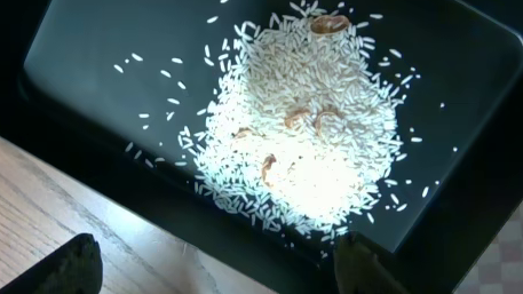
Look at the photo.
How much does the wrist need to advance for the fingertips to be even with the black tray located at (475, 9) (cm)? 13.2 centimeters
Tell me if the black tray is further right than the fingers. yep
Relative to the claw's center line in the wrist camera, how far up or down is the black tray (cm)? up by 3.9 centimeters
